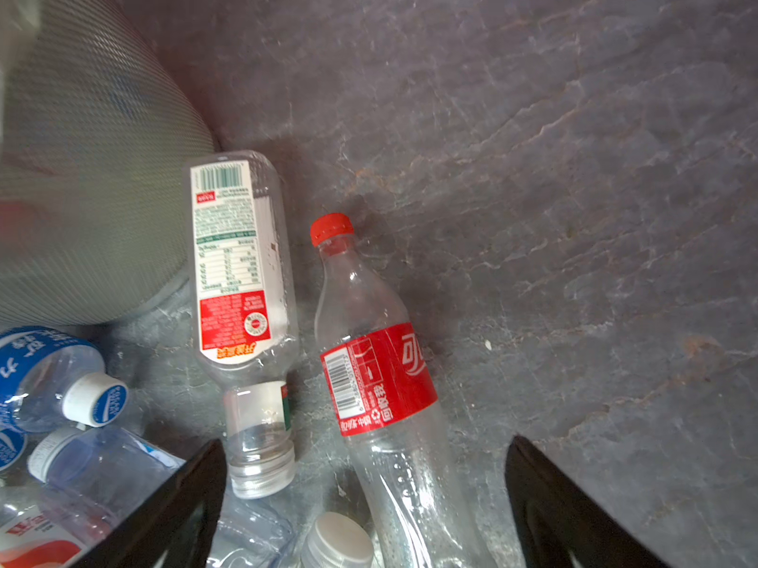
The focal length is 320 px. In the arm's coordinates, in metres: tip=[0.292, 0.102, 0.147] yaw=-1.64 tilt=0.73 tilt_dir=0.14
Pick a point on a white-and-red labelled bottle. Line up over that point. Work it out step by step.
White-and-red labelled bottle: pixel (374, 368)
Going straight down, the gripper lands at: (385, 415)
Error right in the picture ≈ -0.005 m
Error up in the picture ≈ 0.023 m
Picture right, in the arm's axes = (cos(yaw), sin(yaw)) = (cos(-1.64), sin(-1.64)) = (-0.069, -0.998)
Picture up, in the arm's axes = (-sin(yaw), cos(yaw)) = (0.998, -0.069)
Move = error right * picture right + error up * picture up = -0.005 * (-0.069, -0.998) + 0.023 * (0.998, -0.069) = (0.023, 0.003) m
Goal = tip + move = (0.292, 0.102) + (0.023, 0.003) = (0.315, 0.105) m
Length of the move = sqrt(0.023^2 + 0.003^2) = 0.023 m
Lined up before moving (within 0.02 m)? 0.023 >= 0.02, so no
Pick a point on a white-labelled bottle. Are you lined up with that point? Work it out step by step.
White-labelled bottle: pixel (245, 312)
Going straight down, the gripper lands at: (385, 415)
Error right in the picture ≈ -0.083 m
Error up in the picture ≈ 0.053 m
Picture right, in the arm's axes = (cos(yaw), sin(yaw)) = (cos(-1.64), sin(-1.64)) = (-0.069, -0.998)
Picture up, in the arm's axes = (-sin(yaw), cos(yaw)) = (0.998, -0.069)
Move = error right * picture right + error up * picture up = -0.083 * (-0.069, -0.998) + 0.053 * (0.998, -0.069) = (0.059, 0.079) m
Goal = tip + move = (0.292, 0.102) + (0.059, 0.079) = (0.351, 0.181) m
Length of the move = sqrt(0.059^2 + 0.079^2) = 0.099 m
Lined up (within 0.02 m)? 0.099 >= 0.02, so no
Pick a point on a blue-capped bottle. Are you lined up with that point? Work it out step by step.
Blue-capped bottle: pixel (27, 377)
Going straight down, the gripper lands at: (385, 415)
Error right in the picture ≈ -0.232 m
Error up in the picture ≈ 0.018 m
Picture right, in the arm's axes = (cos(yaw), sin(yaw)) = (cos(-1.64), sin(-1.64)) = (-0.069, -0.998)
Picture up, in the arm's axes = (-sin(yaw), cos(yaw)) = (0.998, -0.069)
Move = error right * picture right + error up * picture up = -0.232 * (-0.069, -0.998) + 0.018 * (0.998, -0.069) = (0.034, 0.230) m
Goal = tip + move = (0.292, 0.102) + (0.034, 0.230) = (0.326, 0.332) m
Length of the move = sqrt(0.034^2 + 0.230^2) = 0.232 m
Lined up (within 0.02 m)? 0.232 >= 0.02, so no
